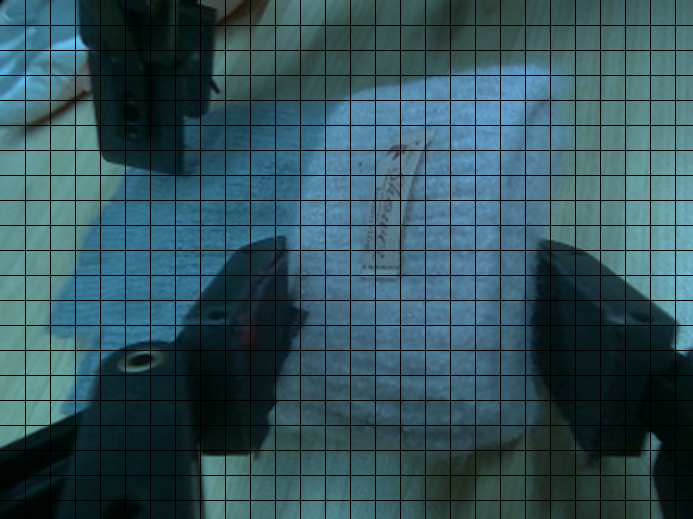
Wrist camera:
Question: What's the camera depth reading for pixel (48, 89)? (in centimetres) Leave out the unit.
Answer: 25.4

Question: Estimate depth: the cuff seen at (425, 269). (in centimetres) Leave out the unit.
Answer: 9.7

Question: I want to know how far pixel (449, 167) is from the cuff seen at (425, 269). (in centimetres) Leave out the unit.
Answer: 2.1

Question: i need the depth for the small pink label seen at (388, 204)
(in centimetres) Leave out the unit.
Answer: 9.2

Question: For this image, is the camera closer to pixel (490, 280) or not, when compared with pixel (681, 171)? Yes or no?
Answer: yes

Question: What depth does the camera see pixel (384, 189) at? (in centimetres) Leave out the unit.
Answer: 9.4

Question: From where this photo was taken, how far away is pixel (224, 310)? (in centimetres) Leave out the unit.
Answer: 7.5

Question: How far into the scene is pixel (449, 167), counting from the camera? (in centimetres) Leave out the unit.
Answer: 9.5

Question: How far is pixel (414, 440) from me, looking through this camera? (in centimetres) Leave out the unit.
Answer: 9.3

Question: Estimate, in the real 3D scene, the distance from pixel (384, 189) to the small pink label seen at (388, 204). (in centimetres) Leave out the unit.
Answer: 0.4

